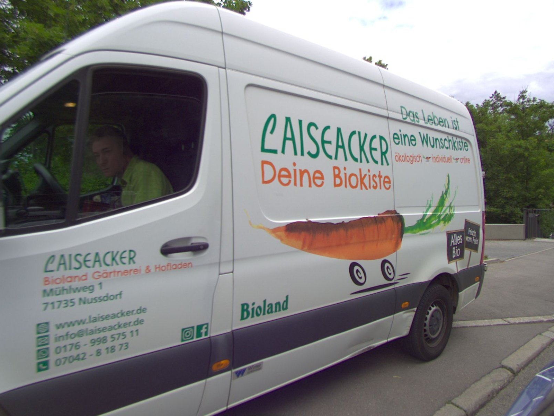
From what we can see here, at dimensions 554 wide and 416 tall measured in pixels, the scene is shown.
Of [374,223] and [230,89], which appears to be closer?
[230,89]

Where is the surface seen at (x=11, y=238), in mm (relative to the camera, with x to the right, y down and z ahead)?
(-992, 110, 1270)

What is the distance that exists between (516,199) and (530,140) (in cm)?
340

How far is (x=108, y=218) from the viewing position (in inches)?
57.3

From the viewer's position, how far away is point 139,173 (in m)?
1.63

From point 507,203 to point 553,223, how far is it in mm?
4143

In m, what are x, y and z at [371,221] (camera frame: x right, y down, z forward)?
(0.72, 0.09, 2.62)

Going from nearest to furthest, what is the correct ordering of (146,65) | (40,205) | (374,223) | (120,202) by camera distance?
(40,205) → (146,65) → (120,202) → (374,223)

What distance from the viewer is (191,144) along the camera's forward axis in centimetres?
179

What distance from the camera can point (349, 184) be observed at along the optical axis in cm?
248

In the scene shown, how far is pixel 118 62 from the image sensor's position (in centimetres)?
154

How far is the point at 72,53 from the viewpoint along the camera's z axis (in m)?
1.44

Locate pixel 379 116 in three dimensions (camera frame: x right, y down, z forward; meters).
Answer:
(0.83, -0.71, 2.78)

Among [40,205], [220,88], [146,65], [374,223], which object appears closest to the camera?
[40,205]

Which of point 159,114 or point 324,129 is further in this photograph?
point 324,129

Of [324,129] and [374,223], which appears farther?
[374,223]

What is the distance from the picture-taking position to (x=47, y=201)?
1.46m

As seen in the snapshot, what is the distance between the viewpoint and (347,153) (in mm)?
2485

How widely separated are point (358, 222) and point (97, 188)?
67.2 inches

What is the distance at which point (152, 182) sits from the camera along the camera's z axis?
1895 mm

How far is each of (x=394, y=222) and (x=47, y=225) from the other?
7.66 feet

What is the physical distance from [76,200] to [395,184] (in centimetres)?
229

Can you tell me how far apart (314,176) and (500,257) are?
9.93 m
